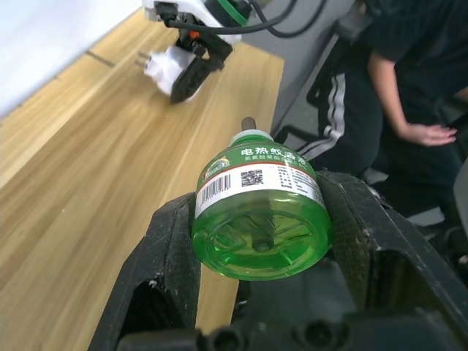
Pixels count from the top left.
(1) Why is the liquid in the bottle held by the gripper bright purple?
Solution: It's green, not purple.
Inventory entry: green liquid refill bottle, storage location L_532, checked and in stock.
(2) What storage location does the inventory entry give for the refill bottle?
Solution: The entry gives the storage location as L_532.
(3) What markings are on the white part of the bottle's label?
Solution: A barcode and a QR code.
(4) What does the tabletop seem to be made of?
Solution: The tabletop seems to be made of wood.
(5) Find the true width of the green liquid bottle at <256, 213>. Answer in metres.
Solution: Something like 0.04 meters.
